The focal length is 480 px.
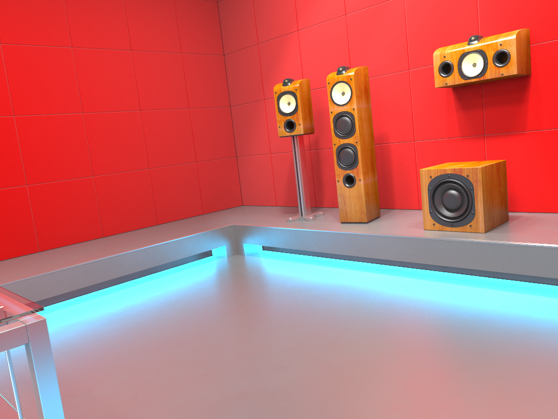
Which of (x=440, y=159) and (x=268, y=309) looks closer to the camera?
(x=268, y=309)

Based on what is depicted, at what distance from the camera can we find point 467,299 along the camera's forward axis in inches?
92.8

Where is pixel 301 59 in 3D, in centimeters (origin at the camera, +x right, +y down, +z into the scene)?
(19, -127, 408)

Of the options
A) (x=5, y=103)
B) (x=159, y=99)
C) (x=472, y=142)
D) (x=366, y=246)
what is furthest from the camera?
(x=159, y=99)

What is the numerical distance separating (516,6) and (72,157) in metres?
3.23

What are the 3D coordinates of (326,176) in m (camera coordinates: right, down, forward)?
(0.41, -0.28, 4.11)

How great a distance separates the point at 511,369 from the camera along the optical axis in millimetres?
1668

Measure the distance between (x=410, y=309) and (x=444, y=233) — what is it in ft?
1.98

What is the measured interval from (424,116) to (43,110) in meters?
2.77

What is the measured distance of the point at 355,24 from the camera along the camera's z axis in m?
3.64

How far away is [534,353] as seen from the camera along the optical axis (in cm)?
176

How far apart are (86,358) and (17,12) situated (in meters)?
2.64

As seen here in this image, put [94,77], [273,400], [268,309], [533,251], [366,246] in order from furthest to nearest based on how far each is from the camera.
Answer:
[94,77], [366,246], [268,309], [533,251], [273,400]

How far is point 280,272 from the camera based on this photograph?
3.22m

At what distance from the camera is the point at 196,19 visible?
4523 millimetres

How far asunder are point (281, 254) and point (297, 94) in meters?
1.20

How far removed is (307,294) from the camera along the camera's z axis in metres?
2.71

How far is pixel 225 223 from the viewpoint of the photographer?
3.95m

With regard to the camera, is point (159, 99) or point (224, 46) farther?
point (224, 46)

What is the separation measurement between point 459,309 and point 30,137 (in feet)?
10.2

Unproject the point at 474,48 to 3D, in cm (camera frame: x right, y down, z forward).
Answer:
(115, -94, 284)

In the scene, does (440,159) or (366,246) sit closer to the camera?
(366,246)

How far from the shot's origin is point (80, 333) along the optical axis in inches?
98.4
